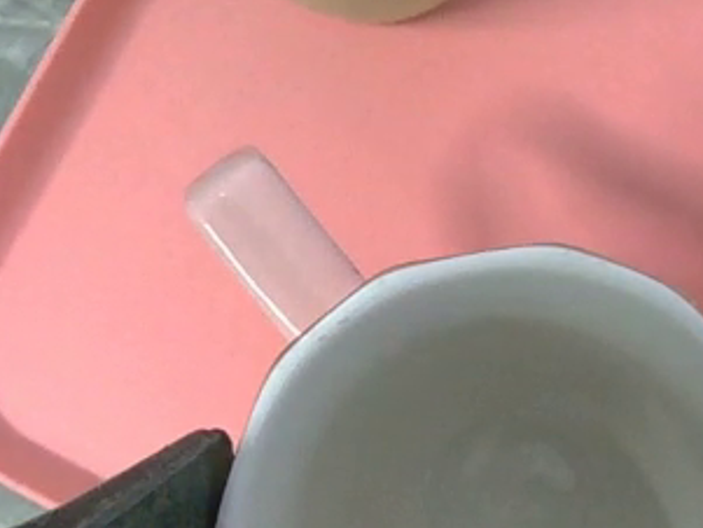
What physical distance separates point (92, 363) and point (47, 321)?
16 millimetres

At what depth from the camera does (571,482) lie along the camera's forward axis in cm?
15.1

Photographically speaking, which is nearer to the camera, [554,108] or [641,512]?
[641,512]

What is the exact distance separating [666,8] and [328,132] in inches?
3.59

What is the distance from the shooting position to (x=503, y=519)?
153 mm

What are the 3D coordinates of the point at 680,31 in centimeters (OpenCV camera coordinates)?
(8.3, -5.9, 24.9)

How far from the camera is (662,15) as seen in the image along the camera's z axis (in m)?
0.25

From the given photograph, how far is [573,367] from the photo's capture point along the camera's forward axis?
14.5 centimetres

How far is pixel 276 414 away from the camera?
13.9 centimetres

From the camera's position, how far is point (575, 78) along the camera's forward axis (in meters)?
0.25

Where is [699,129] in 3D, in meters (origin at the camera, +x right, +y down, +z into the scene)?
(0.087, -0.034, 0.245)

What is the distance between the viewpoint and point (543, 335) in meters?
0.14

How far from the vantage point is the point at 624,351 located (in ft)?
0.46

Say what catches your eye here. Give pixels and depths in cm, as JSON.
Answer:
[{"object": "pink tray", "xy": [659, 61], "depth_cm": 25.0}]

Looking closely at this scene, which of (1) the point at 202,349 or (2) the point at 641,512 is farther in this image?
(1) the point at 202,349

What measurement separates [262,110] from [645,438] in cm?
15.6

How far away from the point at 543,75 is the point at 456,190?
0.119 ft
